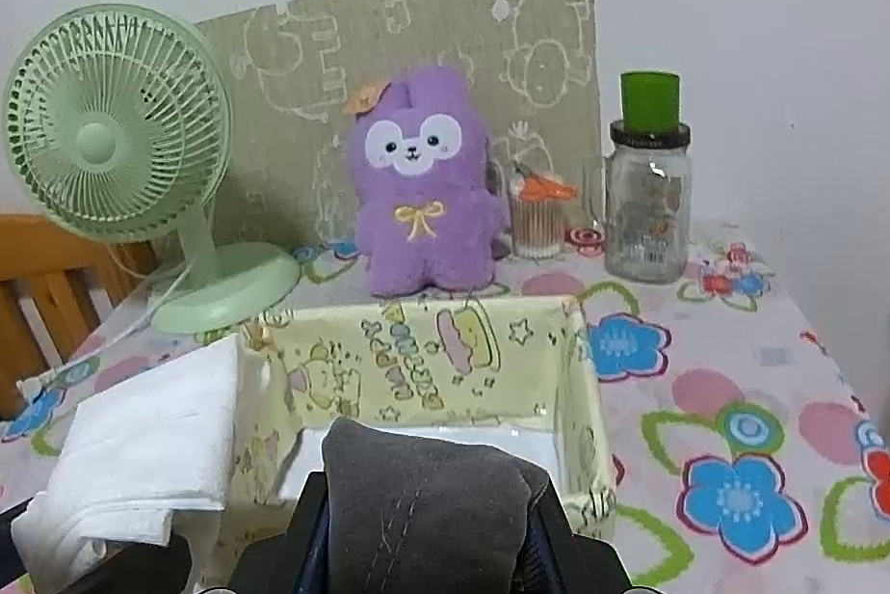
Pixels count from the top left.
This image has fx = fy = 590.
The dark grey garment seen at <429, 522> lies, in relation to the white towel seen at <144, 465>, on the right side of it in the image.
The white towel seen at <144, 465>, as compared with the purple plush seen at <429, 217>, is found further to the left in the image.
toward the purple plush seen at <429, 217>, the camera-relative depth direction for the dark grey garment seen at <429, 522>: farther
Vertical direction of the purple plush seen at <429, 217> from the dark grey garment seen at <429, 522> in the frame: up
